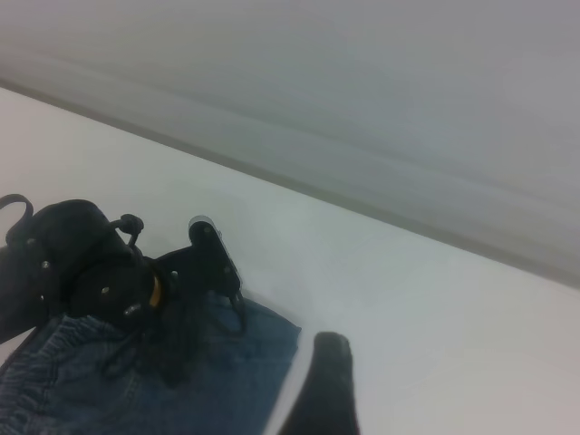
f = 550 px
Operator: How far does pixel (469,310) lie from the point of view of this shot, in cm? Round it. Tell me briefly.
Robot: About 64 cm.
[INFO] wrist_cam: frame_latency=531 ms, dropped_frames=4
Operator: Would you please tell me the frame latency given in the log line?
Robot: 531 ms
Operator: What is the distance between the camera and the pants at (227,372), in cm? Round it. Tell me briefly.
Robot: Approximately 58 cm.
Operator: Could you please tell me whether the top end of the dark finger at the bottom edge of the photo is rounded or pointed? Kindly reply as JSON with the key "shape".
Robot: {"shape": "rounded"}
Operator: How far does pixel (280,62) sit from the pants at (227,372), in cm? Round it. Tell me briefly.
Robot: I get 34 cm.
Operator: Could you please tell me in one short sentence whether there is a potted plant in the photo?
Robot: No, there is no potted plant in the photo.
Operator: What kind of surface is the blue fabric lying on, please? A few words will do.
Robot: A plain white surface
